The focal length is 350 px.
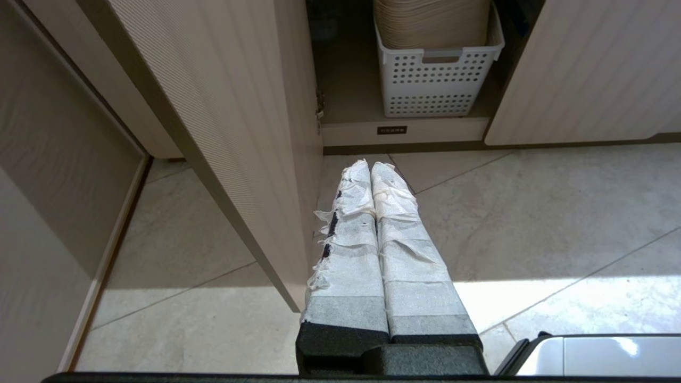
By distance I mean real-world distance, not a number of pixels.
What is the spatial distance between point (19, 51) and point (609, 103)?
3.760 ft

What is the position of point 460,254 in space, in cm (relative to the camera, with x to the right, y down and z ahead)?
(26.3, 13.0, 76.7)

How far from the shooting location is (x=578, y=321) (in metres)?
0.68

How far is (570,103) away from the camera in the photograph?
2.454 feet

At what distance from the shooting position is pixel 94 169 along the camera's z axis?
752 millimetres

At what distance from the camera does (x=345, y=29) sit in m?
1.10

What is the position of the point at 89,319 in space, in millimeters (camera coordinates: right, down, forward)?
(-530, 261, 718)

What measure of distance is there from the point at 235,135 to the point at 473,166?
725 millimetres

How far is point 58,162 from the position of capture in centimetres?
65.6

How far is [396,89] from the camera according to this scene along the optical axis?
810 mm

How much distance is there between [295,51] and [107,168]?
0.55m

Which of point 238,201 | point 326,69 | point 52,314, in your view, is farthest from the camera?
point 326,69

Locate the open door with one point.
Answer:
(223,106)

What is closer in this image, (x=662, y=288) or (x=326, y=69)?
(x=662, y=288)

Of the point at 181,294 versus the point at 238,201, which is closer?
the point at 238,201

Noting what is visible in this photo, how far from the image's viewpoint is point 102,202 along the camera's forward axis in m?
0.78

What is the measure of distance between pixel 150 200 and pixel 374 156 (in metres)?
0.59

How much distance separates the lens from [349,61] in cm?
101.3
